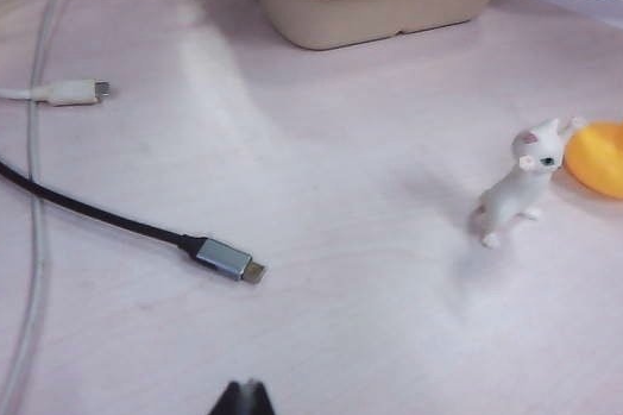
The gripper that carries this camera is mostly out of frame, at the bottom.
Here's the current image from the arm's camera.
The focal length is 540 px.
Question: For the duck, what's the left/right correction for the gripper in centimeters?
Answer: right by 15.3 cm

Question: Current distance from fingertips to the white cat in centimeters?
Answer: 16.2 cm

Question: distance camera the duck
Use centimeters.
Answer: 24.8 cm

